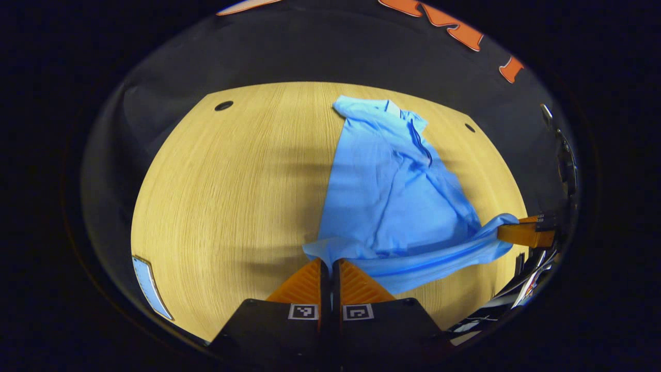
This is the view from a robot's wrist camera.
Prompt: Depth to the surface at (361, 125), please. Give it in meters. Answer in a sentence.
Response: The surface at (361, 125) has a depth from the camera of 0.310 m.

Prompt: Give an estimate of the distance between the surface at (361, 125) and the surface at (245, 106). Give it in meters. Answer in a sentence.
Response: Measured in 3D, the distance from the surface at (361, 125) to the surface at (245, 106) is 0.307 m.

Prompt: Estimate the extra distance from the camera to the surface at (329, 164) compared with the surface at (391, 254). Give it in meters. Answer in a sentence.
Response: Relative to the camera, the surface at (329, 164) is deeper than the surface at (391, 254) by 0.077 m.

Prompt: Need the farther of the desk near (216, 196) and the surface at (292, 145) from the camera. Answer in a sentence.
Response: Given the desk near (216, 196) and the surface at (292, 145), the farther one from the lens is the surface at (292, 145).

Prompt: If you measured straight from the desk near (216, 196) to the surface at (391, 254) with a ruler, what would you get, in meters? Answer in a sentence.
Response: The surface at (391, 254) lies at a distance from the desk near (216, 196) of about 0.262 m.

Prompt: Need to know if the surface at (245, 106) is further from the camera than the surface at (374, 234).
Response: Yes

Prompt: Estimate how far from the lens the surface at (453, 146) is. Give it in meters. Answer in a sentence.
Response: The surface at (453, 146) has a depth from the camera of 0.339 m.

